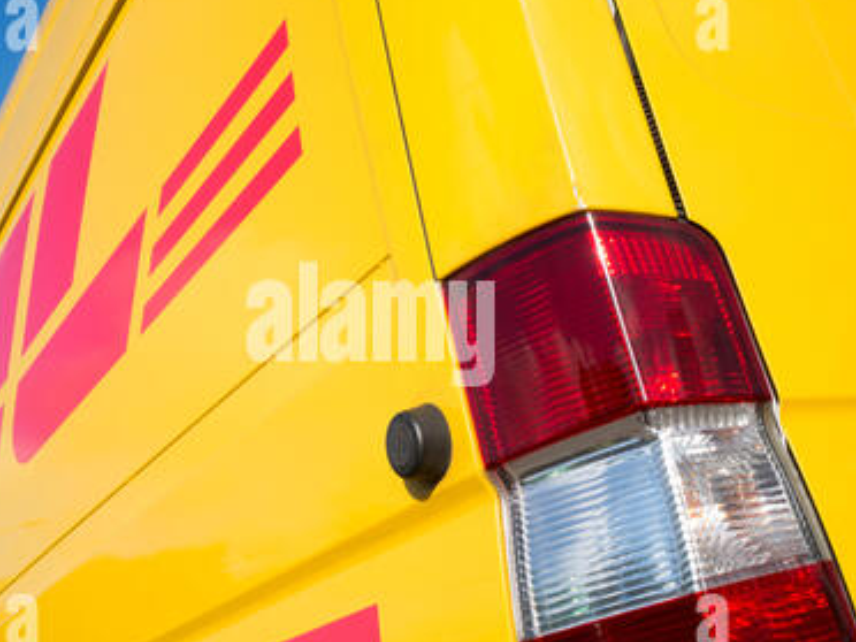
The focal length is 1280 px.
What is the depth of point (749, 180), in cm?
92.7
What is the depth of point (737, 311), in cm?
89.1
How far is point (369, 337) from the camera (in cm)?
96.9
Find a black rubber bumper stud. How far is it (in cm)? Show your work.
Position in the image: (419, 447)
Opposite edges: (417, 408), (422, 498)
Span in the image = √((422 - 417)² + (498 - 408)²) = 90 px
Physical span ≈ 6.3 cm
Distance = focal length · physical span / span in the image = 1280 · 6.3 / 90 = 89.6 cm
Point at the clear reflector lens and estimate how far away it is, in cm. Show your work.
Position in the image: (673, 551)
Opposite edges: (511, 528), (834, 574)
Span in the image = √((834 - 511)² + (574 - 528)²) = 326 px
Physical span ≈ 21.0 cm
Distance = focal length · physical span / span in the image = 1280 · 21.0 / 326 = 82.5 cm
